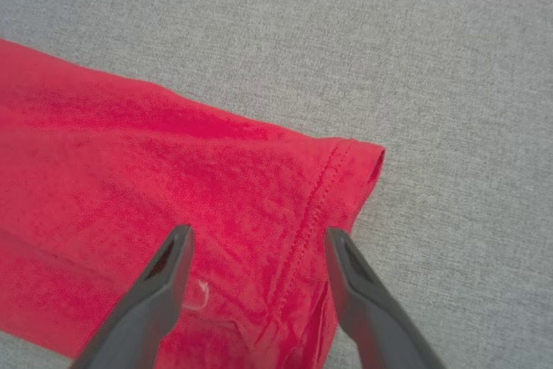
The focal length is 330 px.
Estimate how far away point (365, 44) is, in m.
0.177
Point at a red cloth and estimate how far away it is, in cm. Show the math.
Location: (83, 165)
Endpoints: (18, 337), (98, 72)
Span in the image = √((98 − 18)² + (337 − 72)²) = 277 px
Actual span ≈ 14.1 cm
Depth = focal length × actual span / span in the image = 330 × 14.1 / 277 = 16.8 cm
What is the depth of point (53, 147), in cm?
16.6
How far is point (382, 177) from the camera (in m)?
0.158
